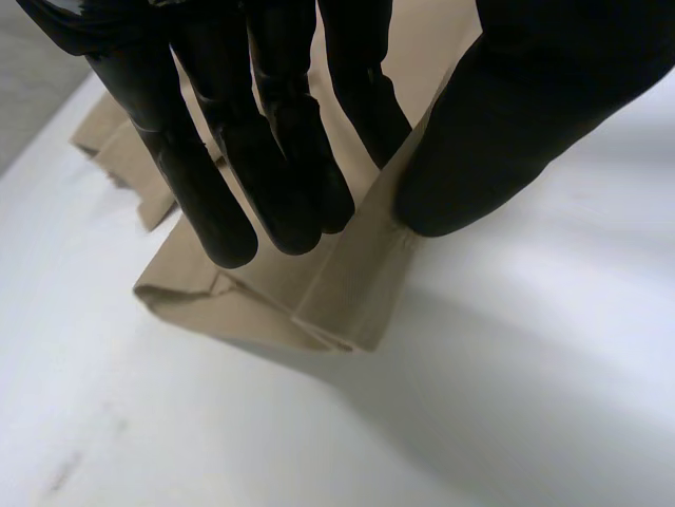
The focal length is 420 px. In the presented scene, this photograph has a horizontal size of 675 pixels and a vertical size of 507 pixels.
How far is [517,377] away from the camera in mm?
179

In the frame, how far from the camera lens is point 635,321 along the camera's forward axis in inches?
6.78

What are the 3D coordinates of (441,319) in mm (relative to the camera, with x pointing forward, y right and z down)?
(205, 51, 31)

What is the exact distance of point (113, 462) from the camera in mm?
245

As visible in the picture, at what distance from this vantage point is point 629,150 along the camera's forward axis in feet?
0.682

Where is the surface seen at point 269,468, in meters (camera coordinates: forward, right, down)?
(0.202, -0.034, 0.104)

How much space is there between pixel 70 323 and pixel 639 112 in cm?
41.7

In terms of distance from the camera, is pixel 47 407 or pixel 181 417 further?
pixel 47 407

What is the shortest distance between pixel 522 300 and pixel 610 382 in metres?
0.048

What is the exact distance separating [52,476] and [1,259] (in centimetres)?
30.3

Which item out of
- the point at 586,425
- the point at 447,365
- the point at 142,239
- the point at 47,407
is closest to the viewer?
the point at 586,425

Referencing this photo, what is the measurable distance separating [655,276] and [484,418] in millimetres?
96

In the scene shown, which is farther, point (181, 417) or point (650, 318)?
point (181, 417)

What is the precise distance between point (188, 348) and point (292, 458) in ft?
0.353

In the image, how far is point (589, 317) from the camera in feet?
0.589

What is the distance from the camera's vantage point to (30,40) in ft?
2.047

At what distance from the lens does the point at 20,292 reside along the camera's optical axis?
39.2cm

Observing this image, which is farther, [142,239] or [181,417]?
[142,239]

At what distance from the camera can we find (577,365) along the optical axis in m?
0.172

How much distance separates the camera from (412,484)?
0.571ft

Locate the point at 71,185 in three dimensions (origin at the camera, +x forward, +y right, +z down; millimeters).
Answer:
(476, -310, -83)

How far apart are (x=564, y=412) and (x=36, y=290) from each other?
0.431 metres

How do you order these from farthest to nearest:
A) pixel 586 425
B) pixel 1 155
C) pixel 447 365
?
pixel 1 155
pixel 447 365
pixel 586 425
